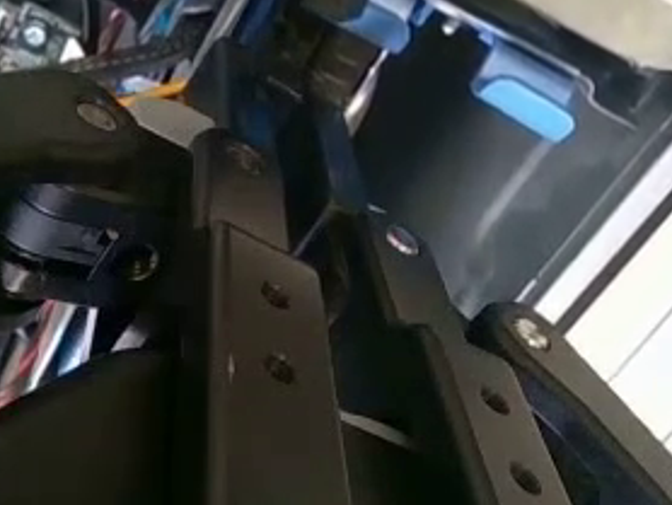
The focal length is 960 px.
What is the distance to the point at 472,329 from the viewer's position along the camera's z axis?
0.118 meters

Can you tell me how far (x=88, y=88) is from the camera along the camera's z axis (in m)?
0.110

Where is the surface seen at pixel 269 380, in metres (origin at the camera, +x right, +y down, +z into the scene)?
(-0.006, 0.011, 0.082)

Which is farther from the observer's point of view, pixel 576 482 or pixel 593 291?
pixel 593 291

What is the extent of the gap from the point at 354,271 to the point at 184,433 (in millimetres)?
49

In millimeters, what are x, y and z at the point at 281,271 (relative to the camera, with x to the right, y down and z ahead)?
(-6, 2, 96)

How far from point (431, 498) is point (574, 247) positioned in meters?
0.089

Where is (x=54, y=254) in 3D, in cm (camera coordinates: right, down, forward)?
(-3.1, 0.0, 10.3)

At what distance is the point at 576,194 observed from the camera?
17.4 cm

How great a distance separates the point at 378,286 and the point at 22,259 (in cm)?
4.2

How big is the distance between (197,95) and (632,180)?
0.071m

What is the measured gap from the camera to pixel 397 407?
0.101m

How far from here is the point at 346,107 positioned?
0.163m

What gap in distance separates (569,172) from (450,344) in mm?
84

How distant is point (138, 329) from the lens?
0.329 feet

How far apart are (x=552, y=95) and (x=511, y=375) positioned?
0.064 meters

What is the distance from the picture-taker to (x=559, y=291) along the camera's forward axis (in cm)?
16.9

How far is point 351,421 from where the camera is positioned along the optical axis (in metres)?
0.094

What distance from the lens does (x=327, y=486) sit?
0.247ft
